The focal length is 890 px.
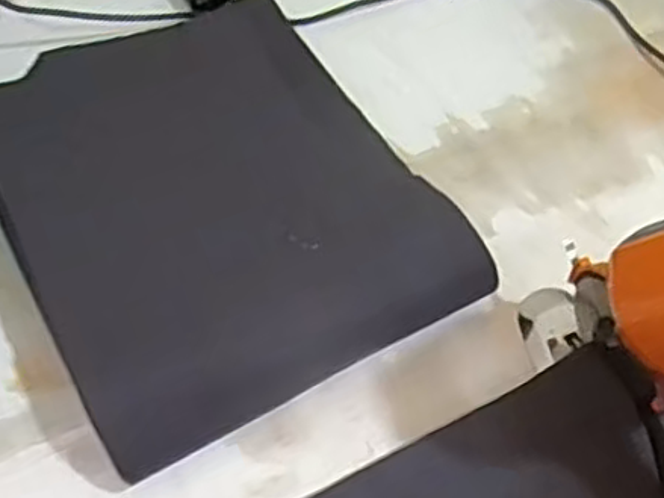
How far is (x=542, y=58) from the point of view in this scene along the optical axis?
84.5 cm

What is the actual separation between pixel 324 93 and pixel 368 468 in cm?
32.7

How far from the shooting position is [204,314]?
61.8cm

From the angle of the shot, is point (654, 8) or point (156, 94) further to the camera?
point (654, 8)

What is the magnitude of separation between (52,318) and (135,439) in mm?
110

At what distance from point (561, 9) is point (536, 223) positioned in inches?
10.98

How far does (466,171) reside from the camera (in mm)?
757

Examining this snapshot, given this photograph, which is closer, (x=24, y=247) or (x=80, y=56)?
(x=24, y=247)

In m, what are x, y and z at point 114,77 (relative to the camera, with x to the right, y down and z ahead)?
(-0.178, -0.141, 0.747)

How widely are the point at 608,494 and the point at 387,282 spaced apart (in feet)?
0.690

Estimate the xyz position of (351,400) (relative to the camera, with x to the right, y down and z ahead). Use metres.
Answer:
(0.015, 0.109, 0.640)

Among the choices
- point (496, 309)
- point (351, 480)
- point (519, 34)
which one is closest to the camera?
point (351, 480)

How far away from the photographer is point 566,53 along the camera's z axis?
0.848m

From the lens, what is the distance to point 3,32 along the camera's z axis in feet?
2.907

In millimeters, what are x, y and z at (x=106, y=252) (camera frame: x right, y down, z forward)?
(-159, 2, 645)

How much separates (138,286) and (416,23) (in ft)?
1.349

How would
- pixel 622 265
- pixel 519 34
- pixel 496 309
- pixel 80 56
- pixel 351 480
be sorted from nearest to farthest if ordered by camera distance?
pixel 622 265
pixel 351 480
pixel 496 309
pixel 80 56
pixel 519 34

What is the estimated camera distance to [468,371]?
64.9cm

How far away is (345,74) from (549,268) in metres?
0.267

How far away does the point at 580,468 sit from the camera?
58.0 cm

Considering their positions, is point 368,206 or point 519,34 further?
point 519,34

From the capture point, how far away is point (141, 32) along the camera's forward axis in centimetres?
79.7

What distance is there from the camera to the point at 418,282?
65.2cm
